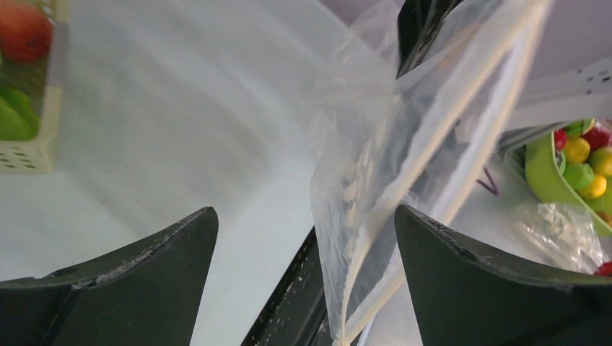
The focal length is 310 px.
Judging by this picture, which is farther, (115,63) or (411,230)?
(115,63)

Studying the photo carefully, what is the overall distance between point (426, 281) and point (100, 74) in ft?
1.488

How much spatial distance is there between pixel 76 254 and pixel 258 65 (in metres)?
0.371

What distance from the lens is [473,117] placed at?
12.1 centimetres

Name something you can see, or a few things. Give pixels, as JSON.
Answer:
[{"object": "zipper strip", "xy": [433, 144]}]

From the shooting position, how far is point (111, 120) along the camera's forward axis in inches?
15.01

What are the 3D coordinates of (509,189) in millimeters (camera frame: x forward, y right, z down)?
(718, 470, 37)

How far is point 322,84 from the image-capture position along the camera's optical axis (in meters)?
0.577

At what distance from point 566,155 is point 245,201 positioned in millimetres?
875

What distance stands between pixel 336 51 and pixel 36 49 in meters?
0.477

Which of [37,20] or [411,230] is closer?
[411,230]

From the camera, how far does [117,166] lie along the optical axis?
36.4cm

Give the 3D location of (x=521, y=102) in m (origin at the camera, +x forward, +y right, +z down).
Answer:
(0.407, 0.282, -0.094)

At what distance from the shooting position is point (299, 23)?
0.617 meters

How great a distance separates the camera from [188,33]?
484 millimetres

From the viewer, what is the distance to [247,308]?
36.8 cm

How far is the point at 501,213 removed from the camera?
66.7 cm

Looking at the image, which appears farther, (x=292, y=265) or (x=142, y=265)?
(x=292, y=265)
